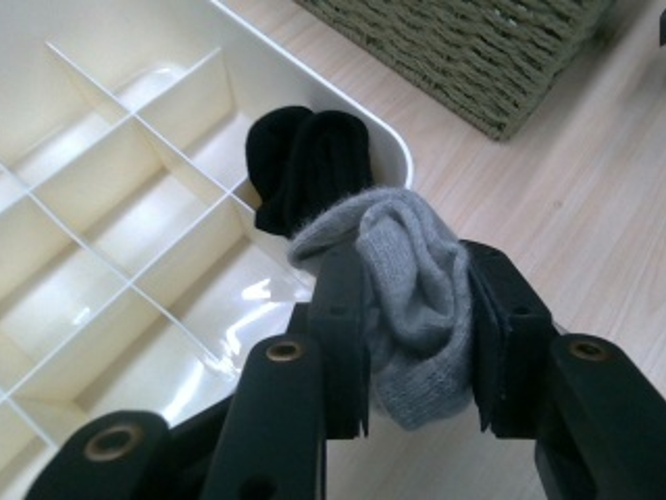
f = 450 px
[request] How far off is the cream divided box near (x=42, y=209) from whoever took this picture? Answer in a sentence.
[reply] The range from the camera to the cream divided box near (x=42, y=209) is 8.5 inches.
[request] Report the point-to-point distance between the black rolled sock near (x=313, y=165) and the cream divided box near (x=42, y=209). Answer in a sentence.
[reply] The actual distance between the black rolled sock near (x=313, y=165) and the cream divided box near (x=42, y=209) is close to 5.0 inches.
[request] How far is pixel (x=585, y=142) away from pixel (x=344, y=136)? Answer in a sentence.
[reply] The actual distance between pixel (x=585, y=142) and pixel (x=344, y=136) is close to 7.4 inches.
[request] Verify: the black rolled sock near (x=313, y=165) has smaller depth from the camera than pixel (x=502, y=178).
[reply] Yes.
[request] Compute the depth of pixel (x=531, y=276) in camera coordinates. Tell me briefly.
[reply] Looking through the camera, pixel (x=531, y=276) is about 10.0 inches away.
[request] In terms of depth, which comes first from the camera: pixel (x=585, y=142) or pixel (x=123, y=248)? Answer in a sentence.
[reply] Between pixel (x=585, y=142) and pixel (x=123, y=248), the one that comes first in depth is pixel (x=123, y=248).
[request] Depth estimate for pixel (x=648, y=153), please. Tell me briefly.
[reply] The camera depth at pixel (x=648, y=153) is 11.4 inches.
